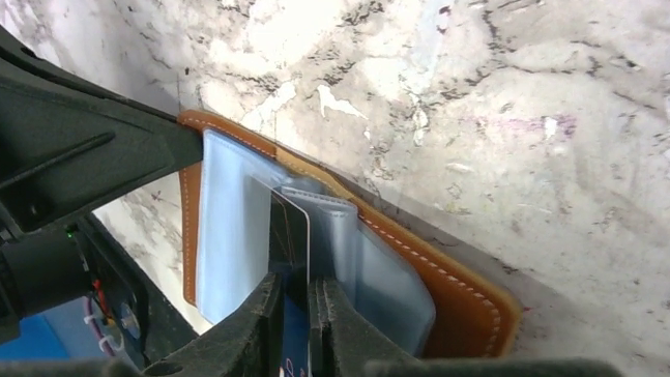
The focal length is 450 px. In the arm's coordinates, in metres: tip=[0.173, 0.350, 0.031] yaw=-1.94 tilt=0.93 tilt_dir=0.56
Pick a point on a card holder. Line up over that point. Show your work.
Card holder: pixel (475, 309)
Going straight down, the gripper lands at: (337, 264)
Error right in the picture ~ 0.056 m
Error up in the picture ~ 0.009 m (measured in the arm's xy plane; from this camera angle, the point appears below the landing spot)
Picture right, in the arm's axes = (cos(yaw), sin(yaw)) = (cos(-1.94), sin(-1.94)) = (-0.361, -0.933)
Picture up, in the arm's axes = (-sin(yaw), cos(yaw)) = (0.933, -0.361)
Move = error right * picture right + error up * picture up = 0.056 * (-0.361, -0.933) + 0.009 * (0.933, -0.361) = (-0.012, -0.055) m
New position = tip + move = (0.173, 0.350) + (-0.012, -0.055) = (0.161, 0.295) m
Length of the move = sqrt((-0.012)**2 + (-0.055)**2) = 0.056 m
Lined up to begin with (within 0.02 m)? 0.056 >= 0.02, so no
